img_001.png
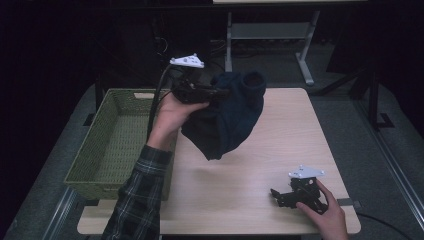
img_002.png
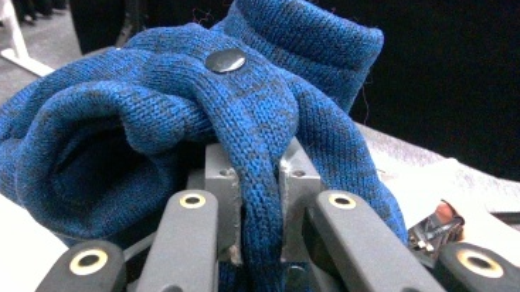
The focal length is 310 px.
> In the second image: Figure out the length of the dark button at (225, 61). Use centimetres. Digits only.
1.3
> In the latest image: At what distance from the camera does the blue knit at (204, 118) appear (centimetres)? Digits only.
9.2
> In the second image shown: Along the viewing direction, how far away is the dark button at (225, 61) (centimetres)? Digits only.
9.5
